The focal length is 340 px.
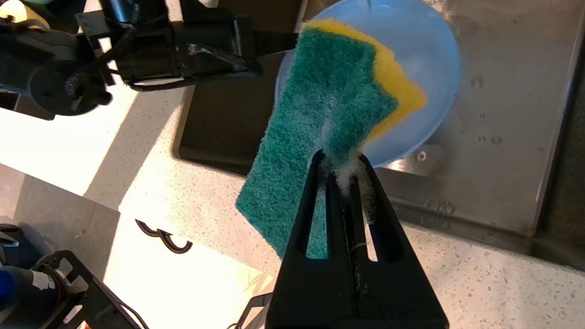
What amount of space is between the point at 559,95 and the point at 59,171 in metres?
0.765

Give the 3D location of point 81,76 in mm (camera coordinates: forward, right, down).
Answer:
(312, -188, -79)

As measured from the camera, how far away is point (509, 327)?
282 mm

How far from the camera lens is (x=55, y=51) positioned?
0.303 meters

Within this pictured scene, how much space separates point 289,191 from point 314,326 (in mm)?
75

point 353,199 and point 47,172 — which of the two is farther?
point 47,172

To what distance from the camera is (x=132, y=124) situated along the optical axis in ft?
1.699

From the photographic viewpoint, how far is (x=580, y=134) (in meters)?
0.384

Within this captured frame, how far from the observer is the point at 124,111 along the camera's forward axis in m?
0.528

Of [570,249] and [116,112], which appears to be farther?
[116,112]

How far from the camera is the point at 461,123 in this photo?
1.623 feet

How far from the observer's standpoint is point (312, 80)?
0.108 meters

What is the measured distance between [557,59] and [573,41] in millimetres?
29

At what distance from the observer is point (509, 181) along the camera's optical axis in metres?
0.458

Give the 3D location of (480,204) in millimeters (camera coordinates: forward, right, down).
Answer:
(472, 271, 57)

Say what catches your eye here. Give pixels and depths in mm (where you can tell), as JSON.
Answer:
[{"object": "sponge", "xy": [327, 114], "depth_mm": 113}, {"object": "yellow bowl", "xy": [15, 13]}, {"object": "grey-blue plate", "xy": [431, 45]}, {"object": "sink", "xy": [520, 114], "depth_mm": 458}]

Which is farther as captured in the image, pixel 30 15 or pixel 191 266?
pixel 191 266

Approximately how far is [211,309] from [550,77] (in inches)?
52.74
